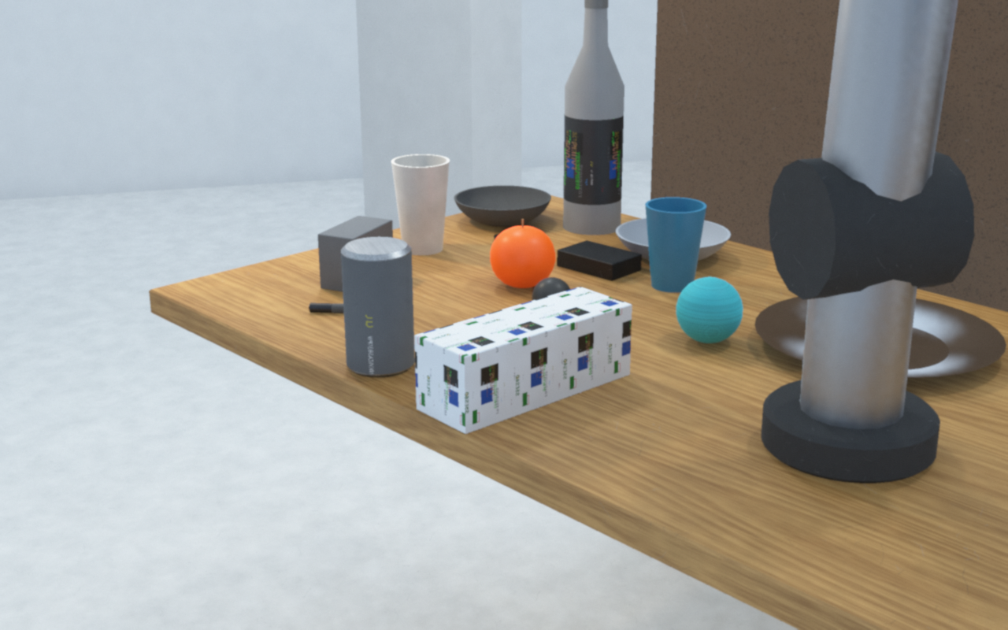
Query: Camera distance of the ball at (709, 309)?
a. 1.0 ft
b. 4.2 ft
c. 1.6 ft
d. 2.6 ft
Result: b
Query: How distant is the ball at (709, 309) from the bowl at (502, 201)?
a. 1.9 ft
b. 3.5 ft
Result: a
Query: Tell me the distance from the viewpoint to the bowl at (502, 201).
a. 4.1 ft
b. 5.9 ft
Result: b
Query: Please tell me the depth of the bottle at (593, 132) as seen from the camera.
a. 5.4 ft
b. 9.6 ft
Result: a
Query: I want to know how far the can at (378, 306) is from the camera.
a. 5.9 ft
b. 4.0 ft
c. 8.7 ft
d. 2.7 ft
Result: b
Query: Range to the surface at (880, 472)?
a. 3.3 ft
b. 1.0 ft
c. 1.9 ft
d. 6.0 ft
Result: a
